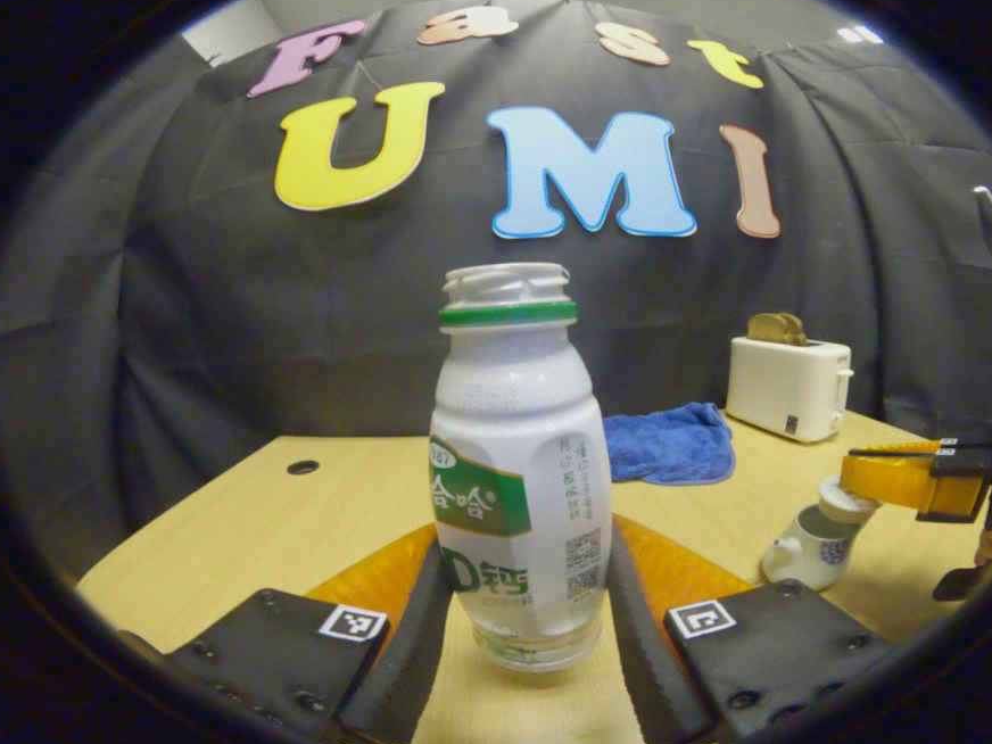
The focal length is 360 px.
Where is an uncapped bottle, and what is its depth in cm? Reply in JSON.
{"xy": [519, 469], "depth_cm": 8.8}
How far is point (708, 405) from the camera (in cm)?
52.6
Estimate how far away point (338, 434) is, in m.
0.608
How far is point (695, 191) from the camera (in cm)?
58.7
